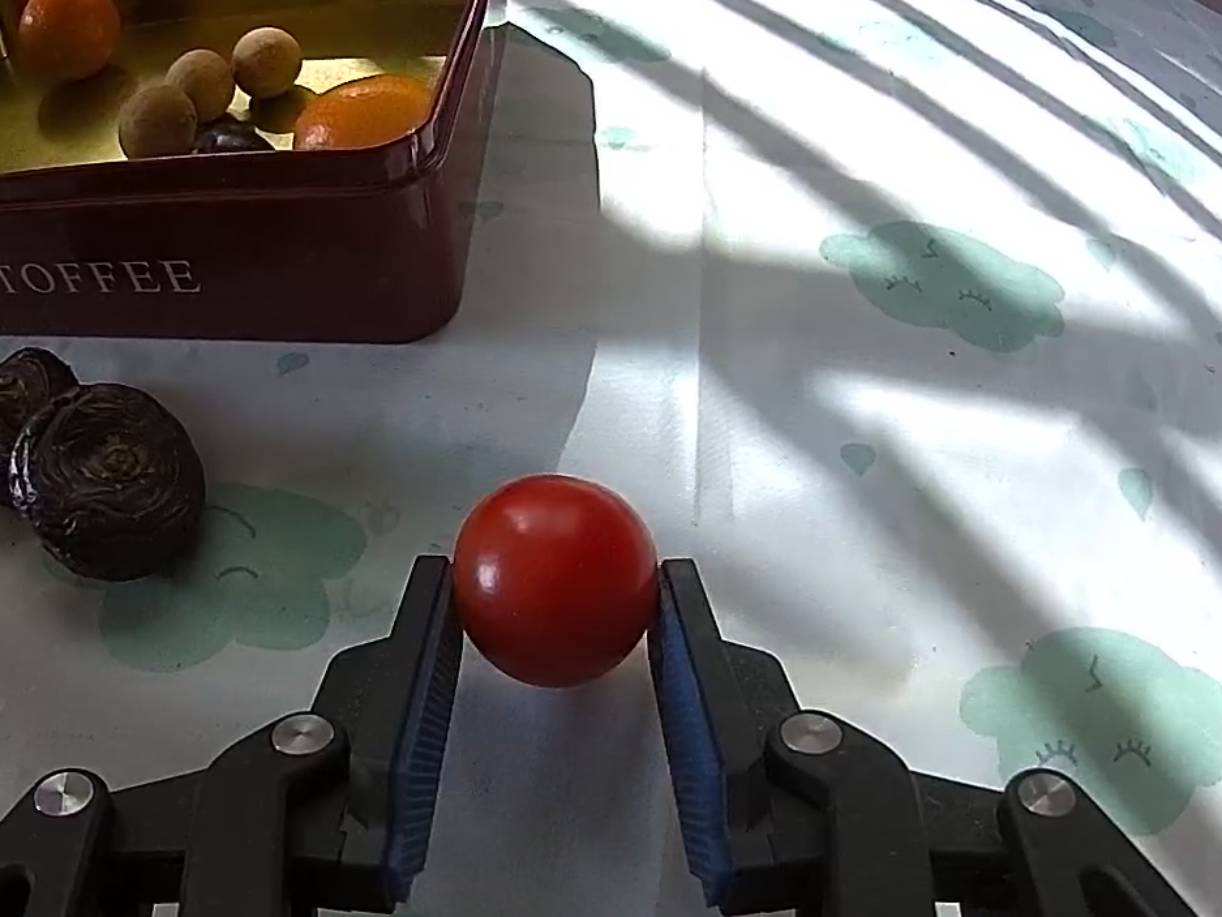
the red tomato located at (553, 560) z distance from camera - 0.103 m
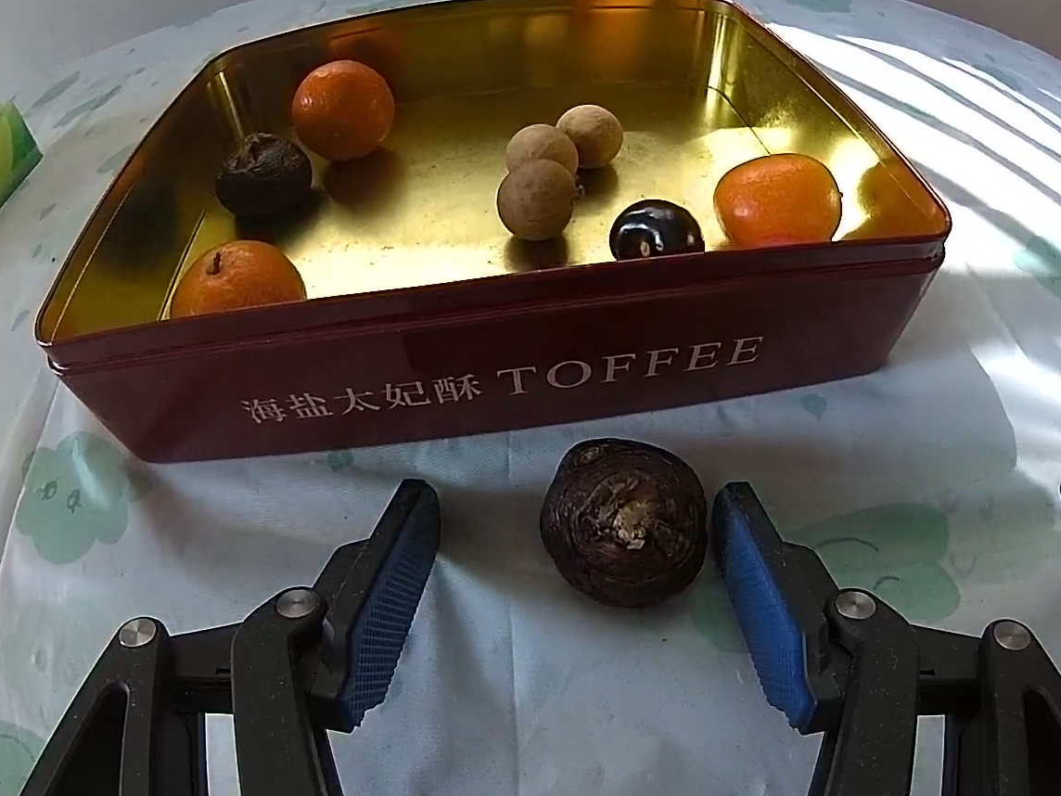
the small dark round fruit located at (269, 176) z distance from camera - 0.179 m
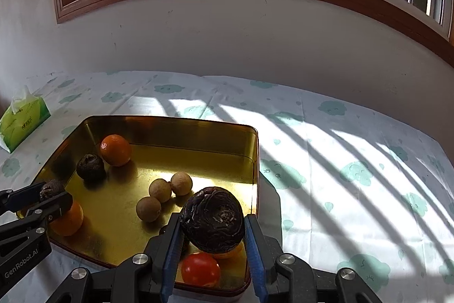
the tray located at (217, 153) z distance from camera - 0.267 m
